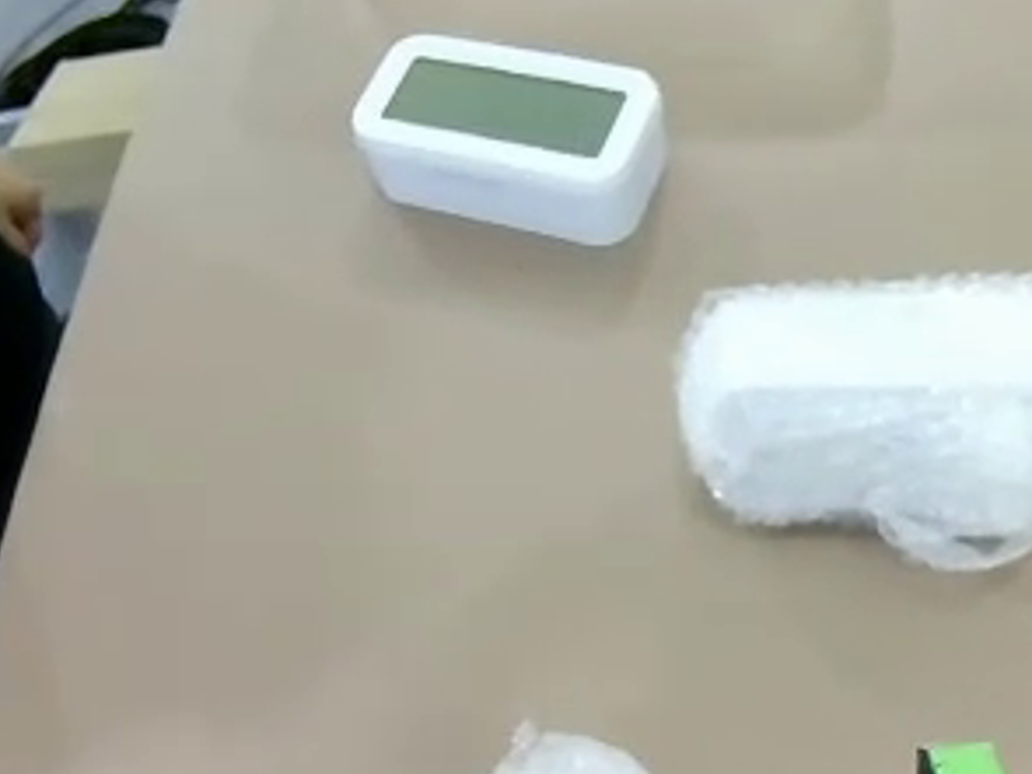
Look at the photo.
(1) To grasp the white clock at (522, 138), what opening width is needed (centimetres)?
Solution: 8.3 centimetres
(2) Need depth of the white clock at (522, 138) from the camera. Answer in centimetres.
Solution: About 55.0 centimetres.
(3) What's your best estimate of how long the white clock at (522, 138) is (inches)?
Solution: Somewhere around 5.6 inches.
